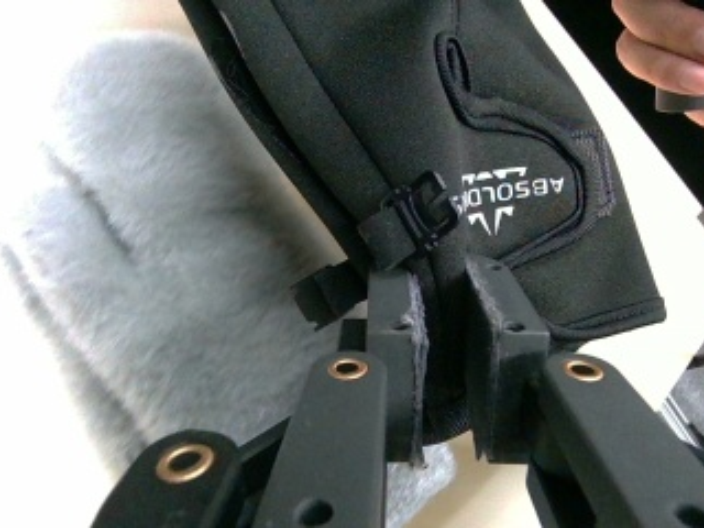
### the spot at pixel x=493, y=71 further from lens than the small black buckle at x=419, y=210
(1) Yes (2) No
1

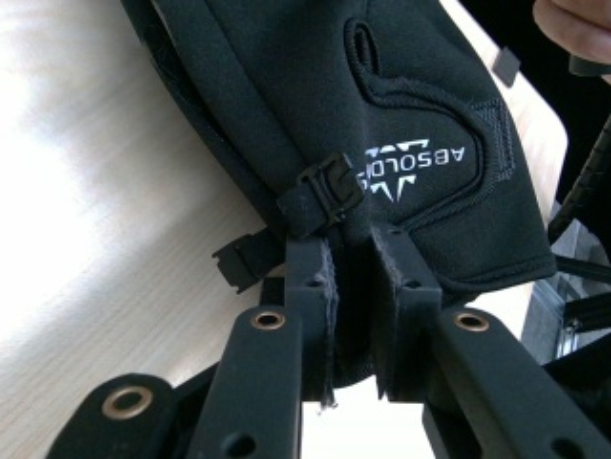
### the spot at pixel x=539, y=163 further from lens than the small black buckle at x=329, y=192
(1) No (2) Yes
2

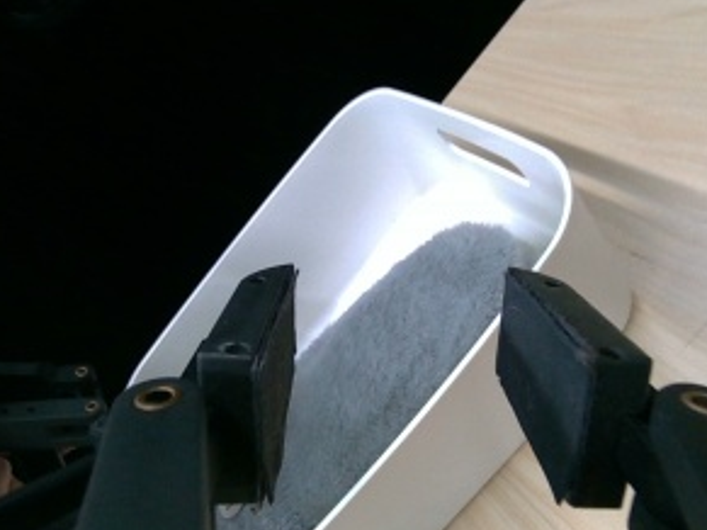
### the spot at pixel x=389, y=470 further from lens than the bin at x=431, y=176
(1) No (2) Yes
1

